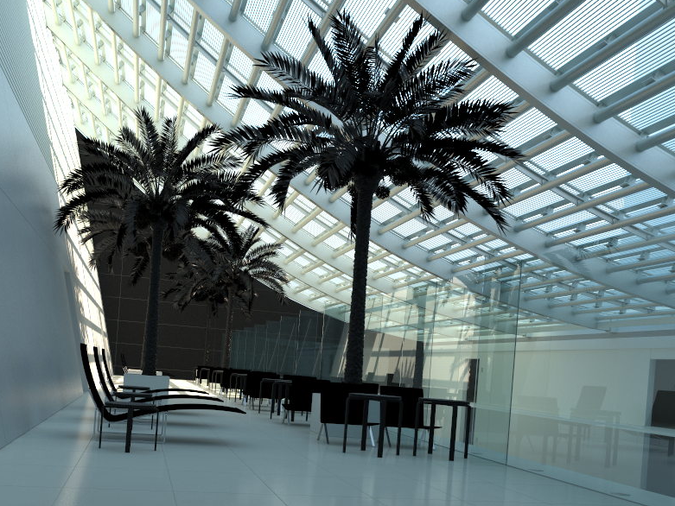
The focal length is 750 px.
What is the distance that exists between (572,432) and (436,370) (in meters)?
4.06

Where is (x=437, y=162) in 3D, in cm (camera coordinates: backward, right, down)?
(-1217, 156, -138)

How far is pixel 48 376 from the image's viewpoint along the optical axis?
40.2ft

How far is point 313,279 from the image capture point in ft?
121

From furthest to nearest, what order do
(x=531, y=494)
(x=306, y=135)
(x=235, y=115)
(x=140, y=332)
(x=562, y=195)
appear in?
(x=140, y=332) → (x=235, y=115) → (x=562, y=195) → (x=306, y=135) → (x=531, y=494)

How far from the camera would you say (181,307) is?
40531mm

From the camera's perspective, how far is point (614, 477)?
7.25 metres

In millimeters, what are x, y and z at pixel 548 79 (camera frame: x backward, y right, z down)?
(-13481, 3576, -2885)

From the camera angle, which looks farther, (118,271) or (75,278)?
(118,271)

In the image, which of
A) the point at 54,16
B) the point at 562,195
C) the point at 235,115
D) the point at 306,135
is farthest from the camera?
the point at 54,16

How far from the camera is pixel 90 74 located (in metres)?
33.5

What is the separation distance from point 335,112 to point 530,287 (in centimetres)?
481

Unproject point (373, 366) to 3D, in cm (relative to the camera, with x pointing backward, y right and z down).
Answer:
(-1498, 73, 227)

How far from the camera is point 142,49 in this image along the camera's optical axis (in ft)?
79.1

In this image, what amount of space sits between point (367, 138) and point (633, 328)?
5499 millimetres

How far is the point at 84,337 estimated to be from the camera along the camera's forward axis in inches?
871

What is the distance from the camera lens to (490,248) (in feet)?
75.5

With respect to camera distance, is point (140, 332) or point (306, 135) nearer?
point (306, 135)

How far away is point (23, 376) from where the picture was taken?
9.65 meters

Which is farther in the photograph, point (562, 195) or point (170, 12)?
point (170, 12)

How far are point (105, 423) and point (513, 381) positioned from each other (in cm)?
603

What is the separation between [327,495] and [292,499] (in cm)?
43

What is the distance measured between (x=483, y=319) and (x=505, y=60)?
5.58 meters
